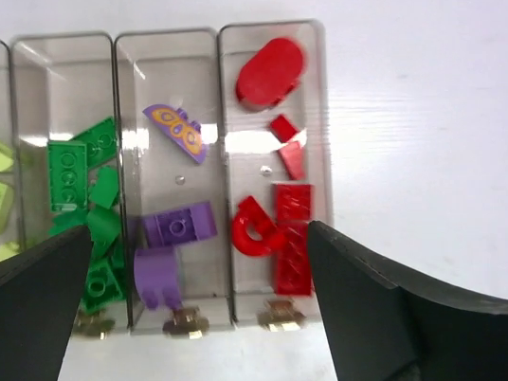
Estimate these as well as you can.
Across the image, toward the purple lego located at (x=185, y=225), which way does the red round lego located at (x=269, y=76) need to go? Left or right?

left

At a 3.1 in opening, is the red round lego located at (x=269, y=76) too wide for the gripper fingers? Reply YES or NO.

NO

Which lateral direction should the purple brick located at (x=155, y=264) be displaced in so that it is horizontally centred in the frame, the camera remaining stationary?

right

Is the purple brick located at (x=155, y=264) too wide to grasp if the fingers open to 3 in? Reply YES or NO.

NO

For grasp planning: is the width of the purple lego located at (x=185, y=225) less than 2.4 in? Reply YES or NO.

YES

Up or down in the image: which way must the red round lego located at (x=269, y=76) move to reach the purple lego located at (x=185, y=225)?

down

